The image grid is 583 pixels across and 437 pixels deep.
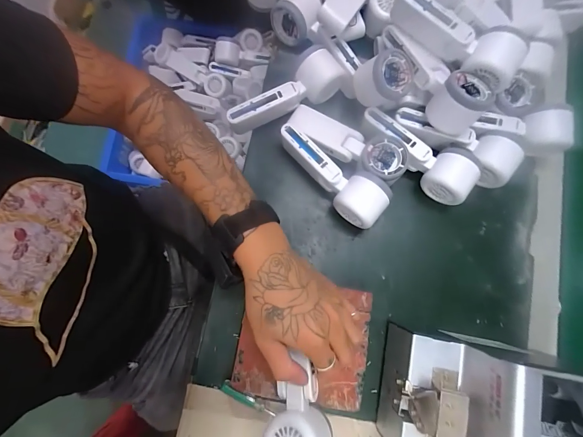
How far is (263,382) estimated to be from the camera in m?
0.330

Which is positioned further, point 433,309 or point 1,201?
point 433,309

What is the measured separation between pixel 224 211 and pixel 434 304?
29.5cm

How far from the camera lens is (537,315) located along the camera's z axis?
0.386 metres

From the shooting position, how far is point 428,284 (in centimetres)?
39.9

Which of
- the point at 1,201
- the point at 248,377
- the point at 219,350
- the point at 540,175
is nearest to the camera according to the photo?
the point at 1,201

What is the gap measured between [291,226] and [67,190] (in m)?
0.246

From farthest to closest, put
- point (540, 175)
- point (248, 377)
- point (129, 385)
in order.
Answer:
1. point (129, 385)
2. point (540, 175)
3. point (248, 377)

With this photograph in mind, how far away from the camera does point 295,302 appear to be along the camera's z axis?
0.908 feet

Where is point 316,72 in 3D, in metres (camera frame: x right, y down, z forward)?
(0.032, -0.192, 0.395)

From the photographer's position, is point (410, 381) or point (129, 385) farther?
point (129, 385)

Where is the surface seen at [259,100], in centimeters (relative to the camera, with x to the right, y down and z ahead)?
(-4.2, -15.4, 39.4)

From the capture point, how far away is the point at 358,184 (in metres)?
0.367

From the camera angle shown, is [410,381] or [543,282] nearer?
[410,381]

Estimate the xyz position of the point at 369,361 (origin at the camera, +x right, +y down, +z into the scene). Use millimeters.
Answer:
(98, 179, 376)

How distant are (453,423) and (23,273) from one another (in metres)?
0.386

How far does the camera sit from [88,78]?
26.5 cm

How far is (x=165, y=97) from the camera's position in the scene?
315 millimetres

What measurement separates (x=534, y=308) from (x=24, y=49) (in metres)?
0.591

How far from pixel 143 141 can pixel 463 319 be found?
438mm

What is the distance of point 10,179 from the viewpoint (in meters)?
0.225

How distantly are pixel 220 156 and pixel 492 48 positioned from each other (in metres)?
0.333

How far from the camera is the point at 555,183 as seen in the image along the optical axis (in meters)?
0.422
